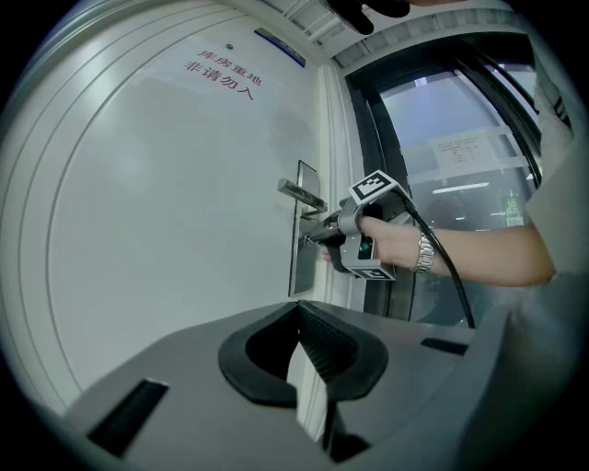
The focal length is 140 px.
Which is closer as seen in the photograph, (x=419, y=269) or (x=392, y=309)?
(x=419, y=269)

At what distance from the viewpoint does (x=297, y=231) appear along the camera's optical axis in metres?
0.304

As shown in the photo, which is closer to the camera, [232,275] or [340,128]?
[232,275]

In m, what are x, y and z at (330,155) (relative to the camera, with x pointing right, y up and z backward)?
(0.106, 0.241, -0.384)

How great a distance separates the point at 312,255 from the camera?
33.0 centimetres

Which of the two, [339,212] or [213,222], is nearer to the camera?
[213,222]

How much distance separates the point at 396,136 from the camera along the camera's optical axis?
58.0 cm

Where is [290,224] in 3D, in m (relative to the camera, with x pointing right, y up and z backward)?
(-0.012, 0.024, -0.300)

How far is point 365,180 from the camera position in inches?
8.03

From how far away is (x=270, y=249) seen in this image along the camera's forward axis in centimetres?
26.2

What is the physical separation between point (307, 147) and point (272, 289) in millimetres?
376

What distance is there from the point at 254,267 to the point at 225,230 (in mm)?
81

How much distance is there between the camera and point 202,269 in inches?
7.10

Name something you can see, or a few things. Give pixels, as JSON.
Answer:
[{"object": "white door", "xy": [165, 183]}]

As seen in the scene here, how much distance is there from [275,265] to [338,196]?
25.7cm

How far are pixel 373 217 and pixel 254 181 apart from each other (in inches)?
8.37

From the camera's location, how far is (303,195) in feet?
0.781

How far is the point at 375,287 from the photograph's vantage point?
54.8cm
